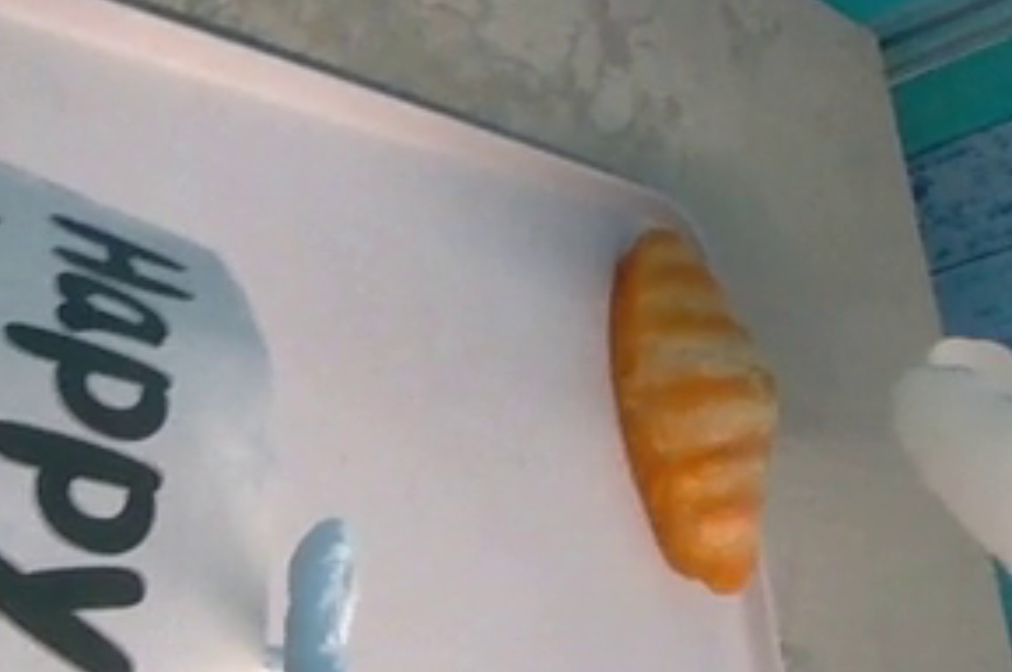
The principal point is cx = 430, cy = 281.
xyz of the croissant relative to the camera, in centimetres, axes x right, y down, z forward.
(9.8, 3.8, 51.2)
